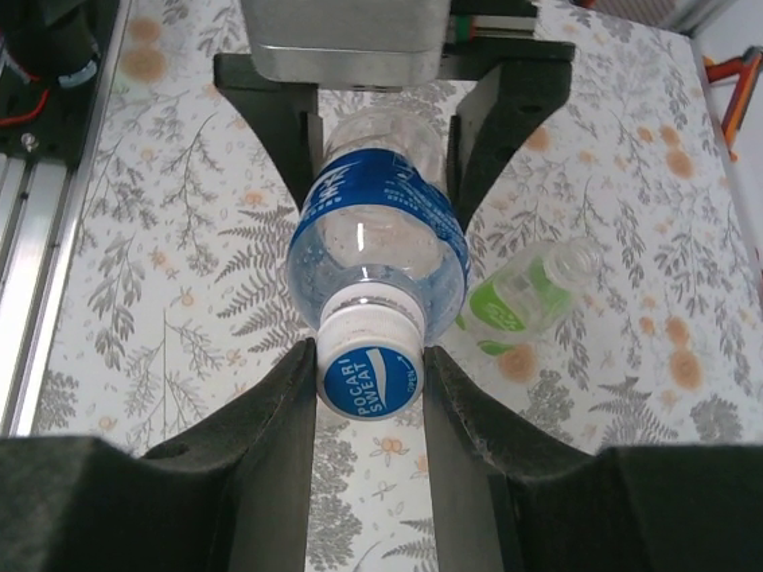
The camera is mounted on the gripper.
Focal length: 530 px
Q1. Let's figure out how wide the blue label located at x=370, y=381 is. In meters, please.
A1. roughly 0.024 m

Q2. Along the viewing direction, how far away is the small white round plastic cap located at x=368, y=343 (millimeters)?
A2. roughly 134 mm

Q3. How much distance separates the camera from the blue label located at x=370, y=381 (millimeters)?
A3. roughly 139 mm

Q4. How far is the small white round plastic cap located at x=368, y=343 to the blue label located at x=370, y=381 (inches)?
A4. roughly 0.5 in

